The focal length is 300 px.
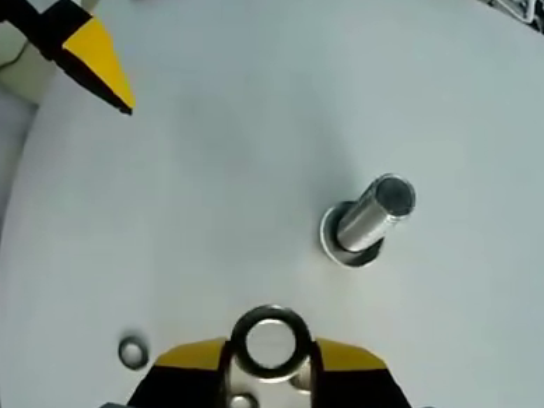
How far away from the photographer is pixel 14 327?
12.8cm

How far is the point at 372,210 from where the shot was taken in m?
0.105

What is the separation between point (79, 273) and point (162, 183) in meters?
0.076

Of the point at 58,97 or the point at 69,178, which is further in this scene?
the point at 58,97

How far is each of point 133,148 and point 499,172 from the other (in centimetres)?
27.4

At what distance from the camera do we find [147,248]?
0.154 meters

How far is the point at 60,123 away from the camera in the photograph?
0.184 metres

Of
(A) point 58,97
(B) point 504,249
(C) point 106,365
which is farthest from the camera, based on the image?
(A) point 58,97

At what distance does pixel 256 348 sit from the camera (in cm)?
13.8

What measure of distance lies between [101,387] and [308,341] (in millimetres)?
119

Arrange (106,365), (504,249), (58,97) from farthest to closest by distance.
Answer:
(58,97) → (504,249) → (106,365)

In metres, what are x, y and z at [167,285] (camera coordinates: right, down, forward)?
(-0.056, 0.044, 0.148)

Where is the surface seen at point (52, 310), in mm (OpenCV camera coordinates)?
(-134, 65, 136)

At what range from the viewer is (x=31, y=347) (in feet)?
0.411

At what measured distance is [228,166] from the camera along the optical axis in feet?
0.572

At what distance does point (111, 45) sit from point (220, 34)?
0.137 meters

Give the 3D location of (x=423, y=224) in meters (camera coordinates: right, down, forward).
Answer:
(0.094, 0.012, 0.167)

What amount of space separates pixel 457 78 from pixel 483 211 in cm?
13.3

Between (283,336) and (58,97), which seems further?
(58,97)

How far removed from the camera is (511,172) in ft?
0.614

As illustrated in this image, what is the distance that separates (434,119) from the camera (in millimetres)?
198

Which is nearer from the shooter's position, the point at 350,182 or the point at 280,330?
the point at 280,330

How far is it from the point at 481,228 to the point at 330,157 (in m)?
0.118
